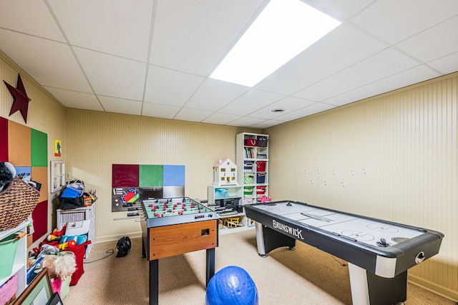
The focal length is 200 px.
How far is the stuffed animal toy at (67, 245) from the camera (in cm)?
239.5
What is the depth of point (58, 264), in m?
1.935
